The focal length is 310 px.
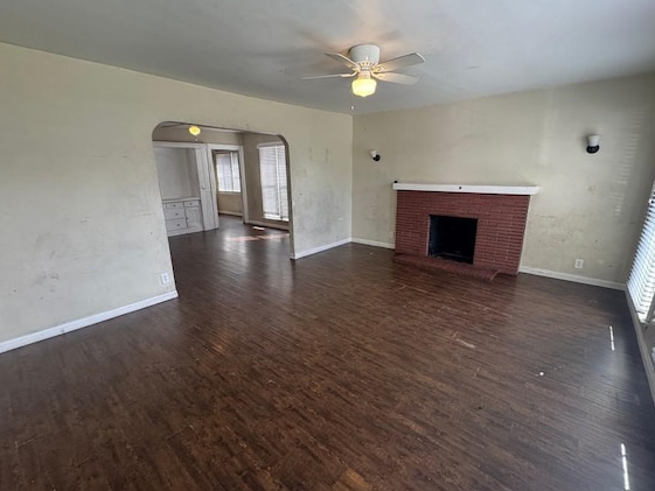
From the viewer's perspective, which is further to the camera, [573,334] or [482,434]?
[573,334]

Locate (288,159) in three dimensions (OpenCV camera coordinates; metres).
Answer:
(-0.62, -1.40, 5.02)

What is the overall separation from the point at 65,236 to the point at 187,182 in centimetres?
495

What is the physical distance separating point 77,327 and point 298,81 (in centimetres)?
349

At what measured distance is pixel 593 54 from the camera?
2706mm

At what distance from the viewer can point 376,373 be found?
2363mm

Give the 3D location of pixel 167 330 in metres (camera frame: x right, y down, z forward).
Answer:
(-1.59, 0.86, 3.07)

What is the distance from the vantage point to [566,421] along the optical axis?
6.14 feet

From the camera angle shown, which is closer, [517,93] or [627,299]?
[627,299]

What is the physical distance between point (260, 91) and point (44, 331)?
350 cm

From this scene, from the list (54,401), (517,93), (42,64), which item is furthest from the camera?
(517,93)

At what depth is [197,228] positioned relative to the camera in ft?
25.3

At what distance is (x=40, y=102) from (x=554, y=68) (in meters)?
4.83

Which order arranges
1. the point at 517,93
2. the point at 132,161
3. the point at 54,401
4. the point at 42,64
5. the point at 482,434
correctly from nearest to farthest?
the point at 482,434, the point at 54,401, the point at 42,64, the point at 132,161, the point at 517,93

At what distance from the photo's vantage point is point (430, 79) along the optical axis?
347 cm

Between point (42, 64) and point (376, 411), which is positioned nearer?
point (376, 411)

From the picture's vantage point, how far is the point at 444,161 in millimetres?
4983

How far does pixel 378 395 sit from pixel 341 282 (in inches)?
86.2

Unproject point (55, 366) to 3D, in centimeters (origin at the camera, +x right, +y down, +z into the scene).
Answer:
(-224, 101, 254)

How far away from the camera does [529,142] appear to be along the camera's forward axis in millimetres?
4185

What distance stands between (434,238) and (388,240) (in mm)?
937

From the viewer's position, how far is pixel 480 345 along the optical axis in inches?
106

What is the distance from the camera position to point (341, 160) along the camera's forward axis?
5.97m
